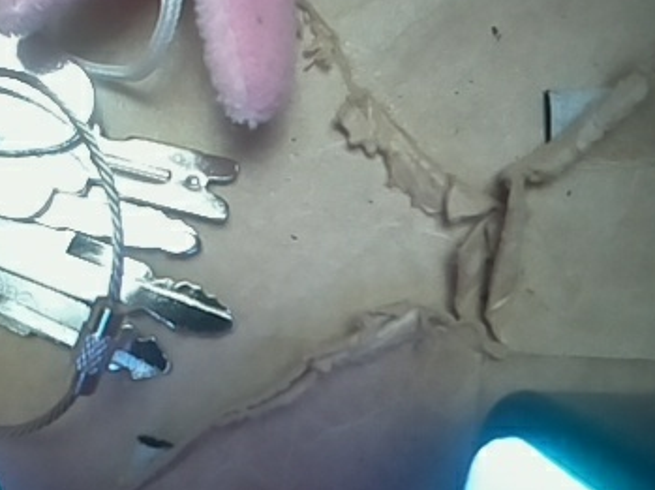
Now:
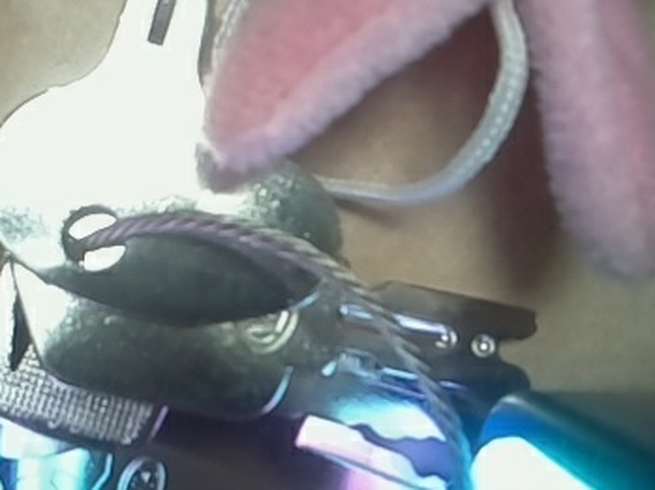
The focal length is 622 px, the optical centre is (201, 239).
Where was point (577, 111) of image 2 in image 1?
[207, 5]
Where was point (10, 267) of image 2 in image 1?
out of view
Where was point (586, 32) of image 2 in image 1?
out of view
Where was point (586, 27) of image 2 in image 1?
out of view
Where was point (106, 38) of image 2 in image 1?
out of view
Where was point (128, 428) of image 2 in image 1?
out of view
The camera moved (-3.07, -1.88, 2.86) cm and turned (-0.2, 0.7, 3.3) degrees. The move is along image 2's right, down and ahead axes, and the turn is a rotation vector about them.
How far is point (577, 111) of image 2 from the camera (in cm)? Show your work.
Match in image 1: (207, 5)
Lens distortion: too large to triangulate
Depth by eye ≈ 4.6 cm
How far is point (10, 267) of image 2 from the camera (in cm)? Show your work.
Match in image 1: out of view, so can't triangulate
Depth by eye ≈ 6.0 cm
